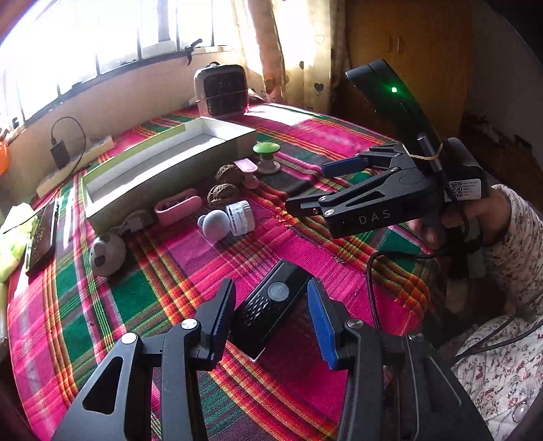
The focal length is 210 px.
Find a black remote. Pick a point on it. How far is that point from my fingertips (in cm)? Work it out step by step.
Where the fingertips would meet: pixel (270, 285), depth ≈ 13.1 cm
Black remote: pixel (272, 307), depth ≈ 11.4 cm
Ahead = object depth − fingertip depth = 11.4 − 13.1 = -1.7 cm
Right of the fingertips ≈ 0.1 cm
Down from the fingertips ≈ 0.9 cm
Straight-line distance = √(ahead² + right² + down²) = √((-1.7)² + 0.1² + 0.9²) = 1.9 cm
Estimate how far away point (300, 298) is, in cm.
12.0
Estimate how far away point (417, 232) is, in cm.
15.1
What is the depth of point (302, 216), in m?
0.178
